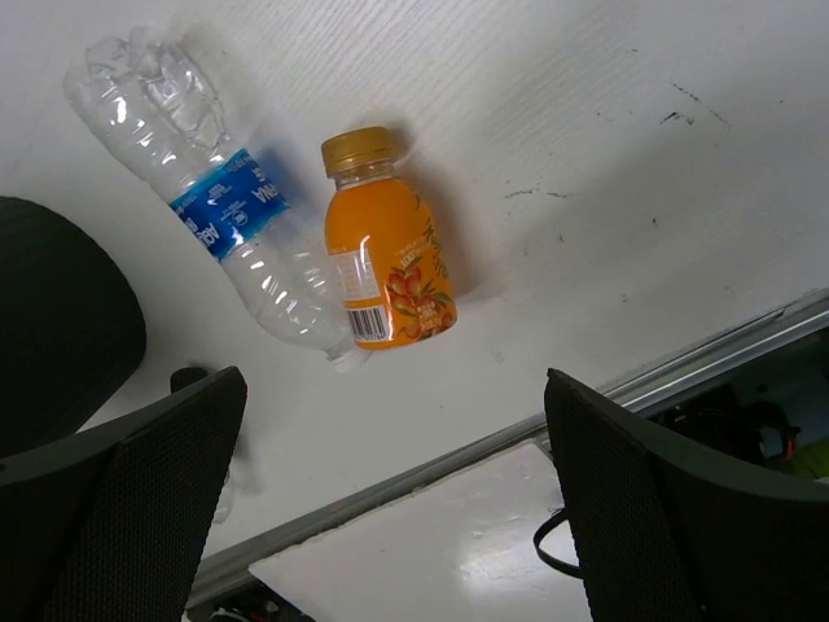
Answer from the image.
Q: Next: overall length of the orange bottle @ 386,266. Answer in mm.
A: about 116mm
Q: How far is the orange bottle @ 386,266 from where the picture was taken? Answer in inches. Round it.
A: about 10in
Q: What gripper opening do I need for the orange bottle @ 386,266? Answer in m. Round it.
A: about 0.06m
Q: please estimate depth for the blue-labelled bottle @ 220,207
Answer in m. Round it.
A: about 0.28m
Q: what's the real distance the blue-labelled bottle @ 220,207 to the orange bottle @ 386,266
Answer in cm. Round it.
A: about 10cm
